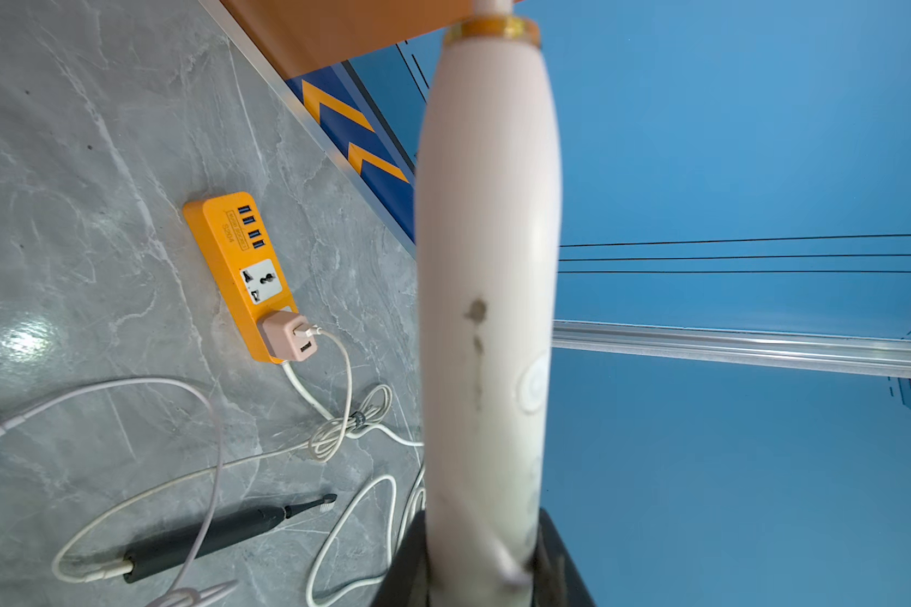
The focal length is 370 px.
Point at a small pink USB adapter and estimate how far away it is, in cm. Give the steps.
Location: (285, 333)
Endpoints: (277, 311), (302, 361)
Size in pixels = √((302 - 277)² + (361 - 311)²) = 56 px
Real size ≈ 5.1 cm
Depth = focal length · real size / size in pixels = 370 · 5.1 / 56 = 33.7 cm
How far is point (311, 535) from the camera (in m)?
0.470
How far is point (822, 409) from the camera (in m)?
0.608
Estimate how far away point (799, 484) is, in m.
0.579
